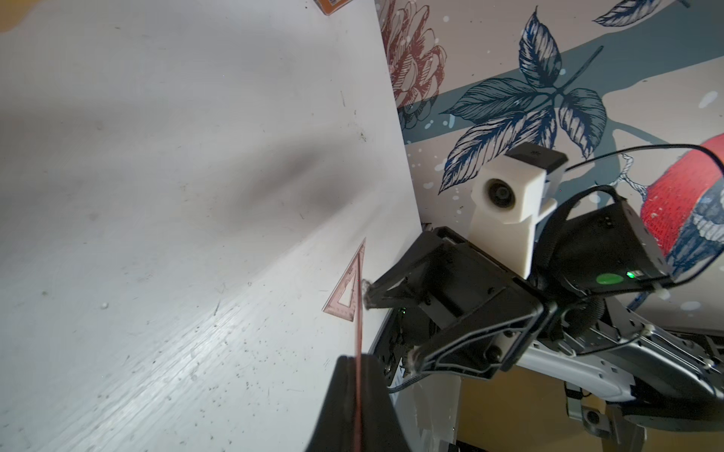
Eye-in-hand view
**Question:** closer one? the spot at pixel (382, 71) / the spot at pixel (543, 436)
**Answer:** spot at pixel (382, 71)

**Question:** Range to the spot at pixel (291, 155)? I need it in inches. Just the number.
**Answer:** 11.1

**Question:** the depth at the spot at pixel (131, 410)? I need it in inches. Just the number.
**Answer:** 6.0

